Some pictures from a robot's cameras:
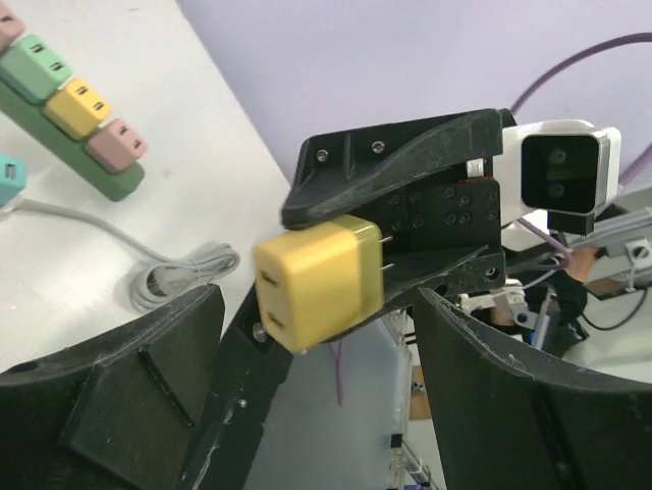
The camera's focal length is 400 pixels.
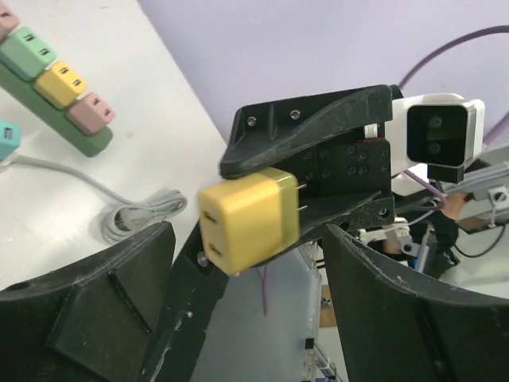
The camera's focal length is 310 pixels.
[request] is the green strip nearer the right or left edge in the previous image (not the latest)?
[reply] left
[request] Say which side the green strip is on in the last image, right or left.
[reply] left
